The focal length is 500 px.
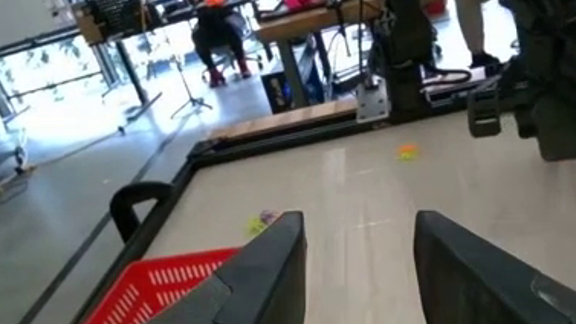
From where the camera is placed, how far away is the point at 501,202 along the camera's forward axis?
1.652 feet

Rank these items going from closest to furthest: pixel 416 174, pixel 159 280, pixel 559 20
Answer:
pixel 559 20
pixel 159 280
pixel 416 174

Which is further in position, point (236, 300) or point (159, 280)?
point (159, 280)

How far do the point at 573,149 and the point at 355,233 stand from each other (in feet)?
0.75

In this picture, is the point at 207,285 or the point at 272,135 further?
the point at 272,135

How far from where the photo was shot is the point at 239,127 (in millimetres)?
898

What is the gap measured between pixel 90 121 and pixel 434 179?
3535mm

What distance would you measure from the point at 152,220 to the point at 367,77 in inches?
15.06

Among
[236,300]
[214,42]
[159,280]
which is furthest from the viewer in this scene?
[214,42]

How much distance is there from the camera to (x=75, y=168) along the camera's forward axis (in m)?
3.00

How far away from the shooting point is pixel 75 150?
3242 mm

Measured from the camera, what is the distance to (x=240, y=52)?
11.123ft

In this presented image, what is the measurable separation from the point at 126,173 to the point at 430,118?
7.275 ft

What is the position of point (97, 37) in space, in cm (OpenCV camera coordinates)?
(-125.2, -82.0, 328.5)

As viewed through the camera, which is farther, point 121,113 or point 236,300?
point 121,113

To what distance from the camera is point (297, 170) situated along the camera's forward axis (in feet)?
2.32

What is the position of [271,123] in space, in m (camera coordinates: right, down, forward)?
(-0.028, -0.068, 0.859)

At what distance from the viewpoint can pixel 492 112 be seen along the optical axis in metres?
0.46

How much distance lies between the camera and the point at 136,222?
27.29 inches

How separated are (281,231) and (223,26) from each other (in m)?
3.40

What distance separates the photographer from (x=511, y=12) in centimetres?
42.3

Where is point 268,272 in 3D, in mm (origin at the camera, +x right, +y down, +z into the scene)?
(-3, 17, 76)

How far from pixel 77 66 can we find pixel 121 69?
32.6 centimetres
